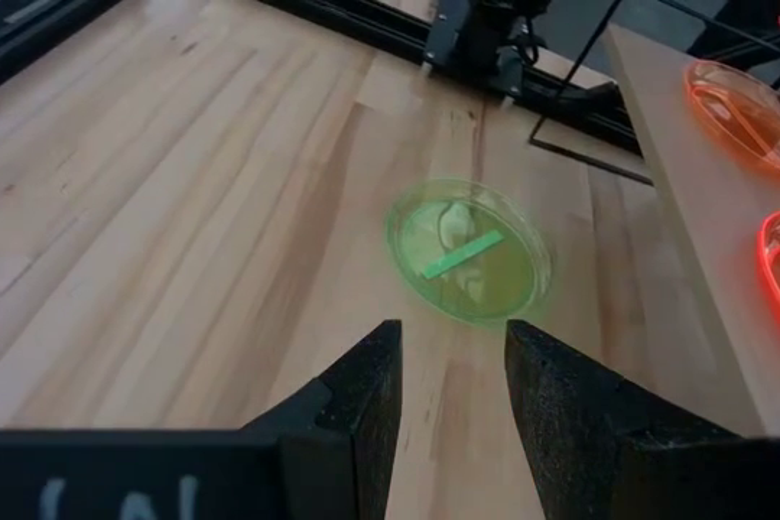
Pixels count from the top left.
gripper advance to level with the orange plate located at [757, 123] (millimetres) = 324
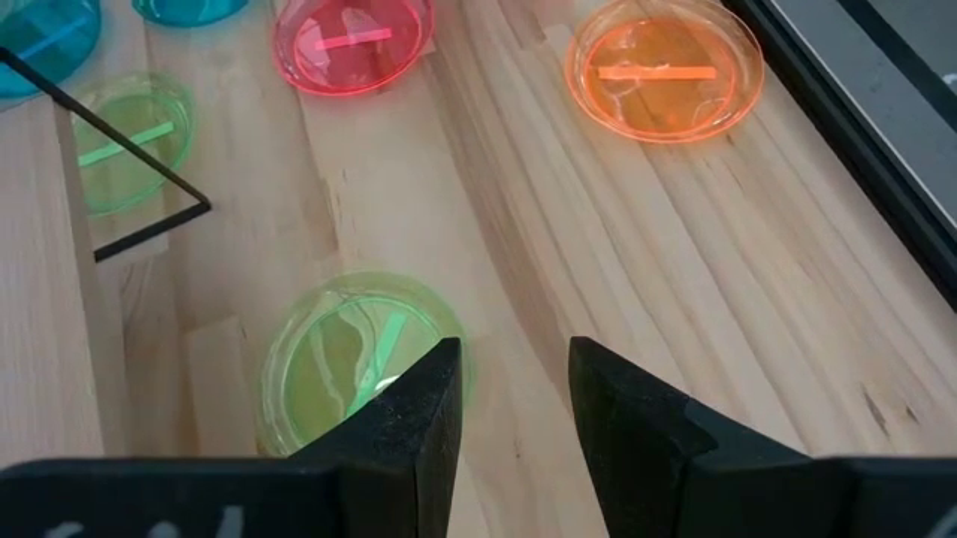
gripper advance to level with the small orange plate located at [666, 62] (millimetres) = 360
